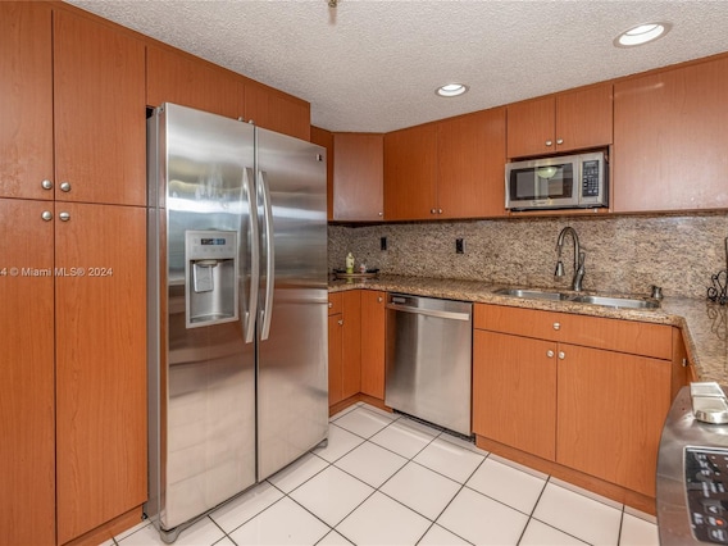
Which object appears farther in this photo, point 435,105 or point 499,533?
point 435,105

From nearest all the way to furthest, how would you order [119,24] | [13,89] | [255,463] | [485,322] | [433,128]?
[13,89], [119,24], [255,463], [485,322], [433,128]

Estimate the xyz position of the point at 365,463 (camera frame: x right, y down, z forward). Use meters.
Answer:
(0.01, 1.11, 2.19)

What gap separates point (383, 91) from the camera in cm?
228

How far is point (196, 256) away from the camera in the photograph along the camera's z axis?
159 cm

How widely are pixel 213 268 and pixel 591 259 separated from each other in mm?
2278

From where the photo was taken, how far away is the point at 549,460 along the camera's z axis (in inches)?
81.7

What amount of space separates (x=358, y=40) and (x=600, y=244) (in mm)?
1901

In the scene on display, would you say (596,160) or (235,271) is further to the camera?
(596,160)

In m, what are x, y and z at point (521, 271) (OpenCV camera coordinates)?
(1.13, -0.01, 2.73)

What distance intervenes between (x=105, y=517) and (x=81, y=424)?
1.40 feet

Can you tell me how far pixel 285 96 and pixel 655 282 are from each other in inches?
97.1

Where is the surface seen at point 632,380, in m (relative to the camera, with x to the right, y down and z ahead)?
(1.27, 0.51, 1.80)

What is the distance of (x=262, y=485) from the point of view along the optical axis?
1997 mm

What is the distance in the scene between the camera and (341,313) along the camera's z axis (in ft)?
8.78

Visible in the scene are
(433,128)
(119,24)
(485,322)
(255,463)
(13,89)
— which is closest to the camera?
(13,89)

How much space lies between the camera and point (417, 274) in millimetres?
3329

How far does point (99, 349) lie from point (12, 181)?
27.4 inches

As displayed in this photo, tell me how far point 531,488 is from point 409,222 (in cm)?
212

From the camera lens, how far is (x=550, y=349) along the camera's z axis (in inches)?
79.8

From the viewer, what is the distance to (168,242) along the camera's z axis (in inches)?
60.5

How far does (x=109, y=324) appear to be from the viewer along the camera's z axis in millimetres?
1570
